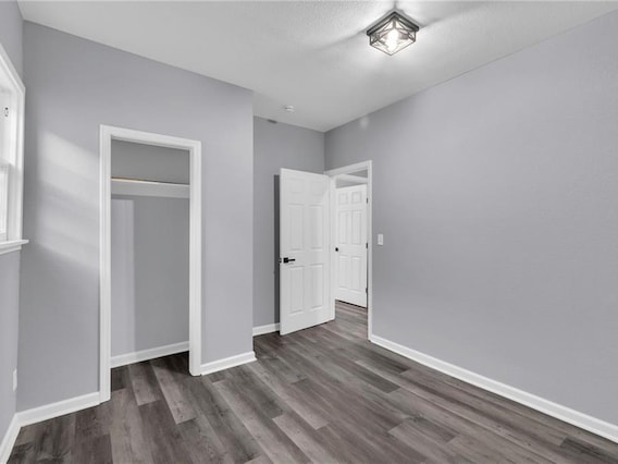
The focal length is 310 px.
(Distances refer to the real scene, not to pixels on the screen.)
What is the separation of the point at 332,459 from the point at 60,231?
2.45 meters

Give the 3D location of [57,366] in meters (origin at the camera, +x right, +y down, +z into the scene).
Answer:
(-1.83, 0.98, 2.34)

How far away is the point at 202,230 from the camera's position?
2948mm

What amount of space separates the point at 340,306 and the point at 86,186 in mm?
4061

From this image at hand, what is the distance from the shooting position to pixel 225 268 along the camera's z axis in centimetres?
308

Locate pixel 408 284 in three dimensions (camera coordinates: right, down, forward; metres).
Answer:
(1.09, 0.57, 3.31)

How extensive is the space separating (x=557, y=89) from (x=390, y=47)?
128cm

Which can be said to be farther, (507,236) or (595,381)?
(507,236)

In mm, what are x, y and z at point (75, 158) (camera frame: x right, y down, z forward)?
(-1761, -557, 2424)

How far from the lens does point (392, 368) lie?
301cm

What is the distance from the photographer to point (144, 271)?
130 inches

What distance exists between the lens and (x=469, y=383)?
106 inches

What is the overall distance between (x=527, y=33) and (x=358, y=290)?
4.11m

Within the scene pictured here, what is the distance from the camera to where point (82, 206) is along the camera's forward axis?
2438 mm

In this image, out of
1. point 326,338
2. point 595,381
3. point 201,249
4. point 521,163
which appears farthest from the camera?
point 326,338

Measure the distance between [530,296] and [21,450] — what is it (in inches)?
143

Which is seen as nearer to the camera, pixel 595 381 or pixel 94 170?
pixel 595 381

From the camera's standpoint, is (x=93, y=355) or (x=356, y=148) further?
(x=356, y=148)

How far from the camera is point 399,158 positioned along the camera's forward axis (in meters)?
3.41

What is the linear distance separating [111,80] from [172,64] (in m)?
0.52

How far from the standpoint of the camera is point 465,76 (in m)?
2.79

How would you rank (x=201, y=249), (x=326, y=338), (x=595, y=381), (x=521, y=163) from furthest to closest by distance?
1. (x=326, y=338)
2. (x=201, y=249)
3. (x=521, y=163)
4. (x=595, y=381)

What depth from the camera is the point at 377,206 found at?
12.1 feet
